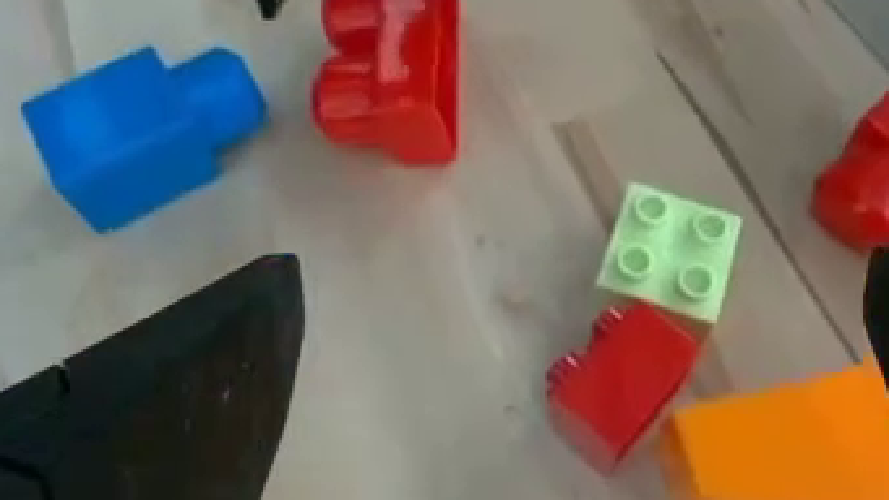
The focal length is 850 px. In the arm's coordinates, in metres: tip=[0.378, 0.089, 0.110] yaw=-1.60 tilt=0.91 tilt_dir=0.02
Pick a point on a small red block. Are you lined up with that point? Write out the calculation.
Small red block: pixel (613, 381)
Spot straight below the gripper: (599, 453)
Gap right in the picture ≈ 0.004 m
Gap up in the picture ≈ 0.015 m
Picture right, in the arm's axes = (cos(yaw), sin(yaw)) = (cos(-1.60), sin(-1.60)) = (-0.029, -1.000)
Picture up, in the arm's axes = (-sin(yaw), cos(yaw)) = (1.000, -0.029)
Move = gap right × picture right + gap up × picture up = 0.004 × (-0.029, -1.000) + 0.015 × (1.000, -0.029) = (0.015, -0.004) m
New position = tip + move = (0.378, 0.089) + (0.015, -0.004) = (0.393, 0.085) m
Distance to move = √(0.015² + (-0.004)²) = 0.016 m
Lined up (within 0.02 m)? 0.016 < 0.02, so yes
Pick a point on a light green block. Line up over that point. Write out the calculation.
Light green block: pixel (671, 251)
Spot straight below the gripper: (599, 453)
Gap right in the picture ≈ 0.021 m
Gap up in the picture ≈ 0.052 m
Picture right, in the arm's axes = (cos(yaw), sin(yaw)) = (cos(-1.60), sin(-1.60)) = (-0.029, -1.000)
Picture up, in the arm's axes = (-sin(yaw), cos(yaw)) = (1.000, -0.029)
Move = gap right × picture right + gap up × picture up = 0.021 × (-0.029, -1.000) + 0.052 × (1.000, -0.029) = (0.051, -0.023) m
New position = tip + move = (0.378, 0.089) + (0.051, -0.023) = (0.429, 0.066) m
Distance to move = √(0.051² + (-0.023)²) = 0.056 m
Lined up to begin with (within 0.02 m)? 0.056 ≥ 0.02, so no
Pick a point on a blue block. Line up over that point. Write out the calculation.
Blue block: pixel (139, 121)
Spot straight below the gripper: (599, 453)
Gap right in the picture ≈ -0.119 m
Gap up in the picture ≈ 0.083 m
Picture right, in the arm's axes = (cos(yaw), sin(yaw)) = (cos(-1.60), sin(-1.60)) = (-0.029, -1.000)
Picture up, in the arm's axes = (-sin(yaw), cos(yaw)) = (1.000, -0.029)
Move = gap right × picture right + gap up × picture up = -0.119 × (-0.029, -1.000) + 0.083 × (1.000, -0.029) = (0.086, 0.117) m
New position = tip + move = (0.378, 0.089) + (0.086, 0.117) = (0.464, 0.206) m
Distance to move = √(0.086² + 0.117²) = 0.145 m
Lined up to begin with (within 0.02 m)? 0.145 ≥ 0.02, so no
